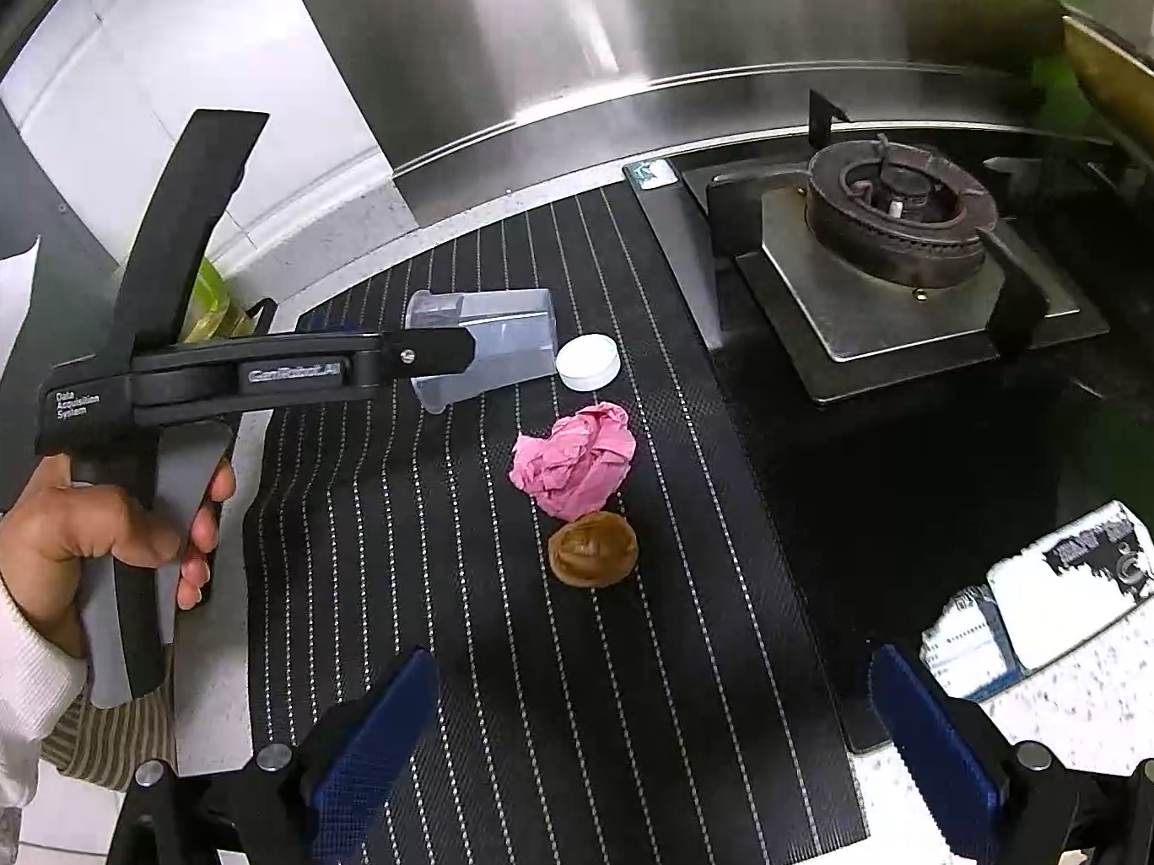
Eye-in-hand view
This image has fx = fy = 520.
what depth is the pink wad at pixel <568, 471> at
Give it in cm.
20 centimetres
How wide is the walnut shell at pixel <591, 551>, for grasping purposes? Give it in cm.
4 centimetres
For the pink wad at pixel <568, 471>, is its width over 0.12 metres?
no
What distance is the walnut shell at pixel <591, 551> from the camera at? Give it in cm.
21 centimetres
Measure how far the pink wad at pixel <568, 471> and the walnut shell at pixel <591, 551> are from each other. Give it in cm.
3 centimetres
